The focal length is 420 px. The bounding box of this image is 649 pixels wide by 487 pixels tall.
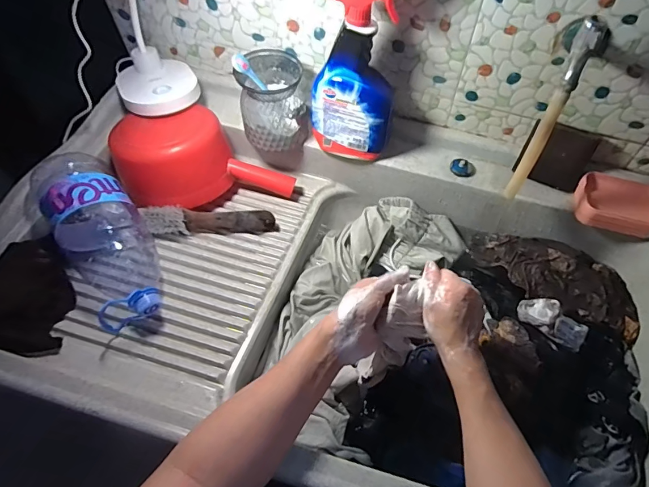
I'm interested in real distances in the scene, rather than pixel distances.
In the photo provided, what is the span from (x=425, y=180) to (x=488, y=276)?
7.54 inches

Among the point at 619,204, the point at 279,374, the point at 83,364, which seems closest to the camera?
the point at 279,374

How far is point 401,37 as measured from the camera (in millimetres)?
606

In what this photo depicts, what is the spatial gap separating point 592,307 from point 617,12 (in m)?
0.43

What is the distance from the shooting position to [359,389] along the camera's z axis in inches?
23.21

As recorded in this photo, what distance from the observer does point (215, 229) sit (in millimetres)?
684

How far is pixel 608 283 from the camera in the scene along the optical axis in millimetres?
672

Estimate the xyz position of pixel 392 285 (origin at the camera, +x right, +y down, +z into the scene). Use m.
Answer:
(0.083, 0.051, 0.499)

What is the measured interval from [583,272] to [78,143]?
859 millimetres

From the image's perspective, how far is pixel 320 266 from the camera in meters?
0.71

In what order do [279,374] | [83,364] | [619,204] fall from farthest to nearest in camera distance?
[619,204]
[83,364]
[279,374]

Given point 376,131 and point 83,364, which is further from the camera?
point 376,131

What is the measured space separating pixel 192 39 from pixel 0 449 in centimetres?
64.9

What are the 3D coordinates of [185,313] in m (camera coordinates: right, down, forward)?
(-0.190, 0.096, 0.606)

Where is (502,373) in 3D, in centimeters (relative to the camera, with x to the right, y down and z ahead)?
(24.2, 17.5, 54.6)

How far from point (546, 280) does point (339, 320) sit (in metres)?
0.41

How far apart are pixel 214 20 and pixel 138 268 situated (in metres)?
0.41

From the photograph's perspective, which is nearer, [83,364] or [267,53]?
[83,364]

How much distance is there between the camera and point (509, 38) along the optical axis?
1.813ft

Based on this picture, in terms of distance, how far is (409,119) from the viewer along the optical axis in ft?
2.34

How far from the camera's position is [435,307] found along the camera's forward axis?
1.604 feet

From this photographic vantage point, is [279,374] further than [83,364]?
No

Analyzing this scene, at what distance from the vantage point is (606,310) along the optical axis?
0.64 metres
